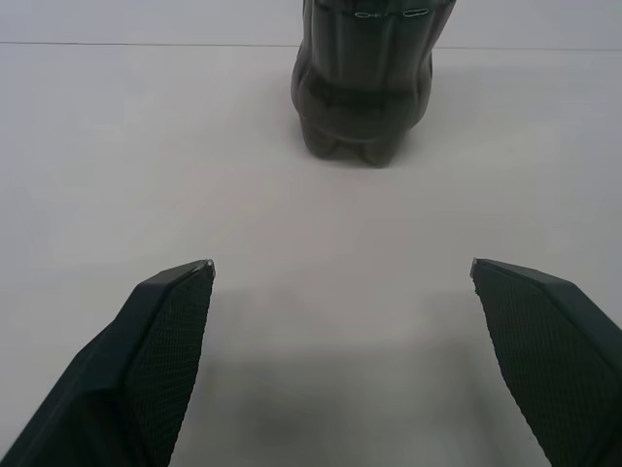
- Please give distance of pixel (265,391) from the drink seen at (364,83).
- About 0.096 m
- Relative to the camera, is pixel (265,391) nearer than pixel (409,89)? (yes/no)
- Yes
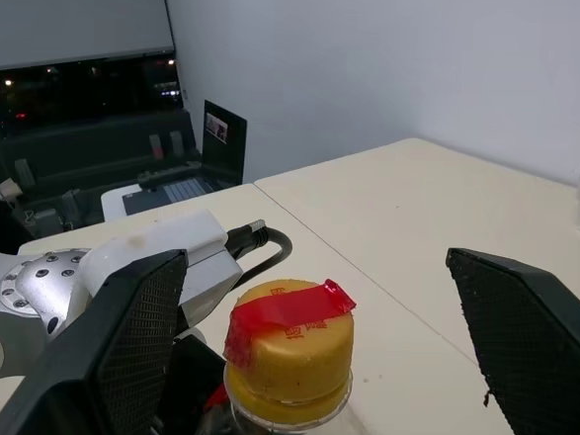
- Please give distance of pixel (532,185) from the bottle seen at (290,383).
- About 0.623 m
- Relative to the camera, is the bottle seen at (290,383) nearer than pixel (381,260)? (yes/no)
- Yes
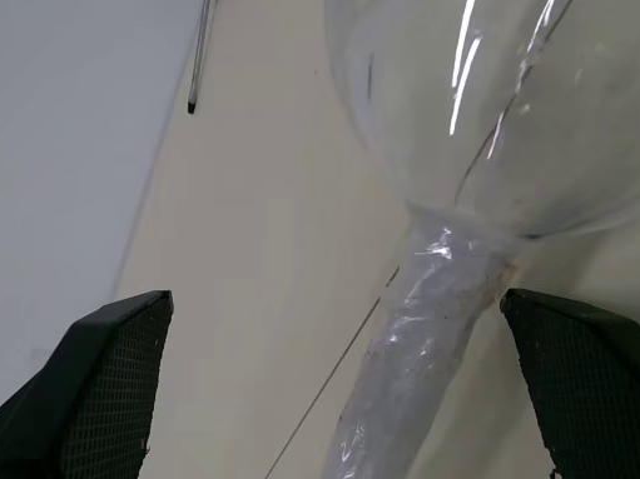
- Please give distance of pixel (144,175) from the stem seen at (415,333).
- About 0.460 m
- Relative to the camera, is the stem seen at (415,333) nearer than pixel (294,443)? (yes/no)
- Yes
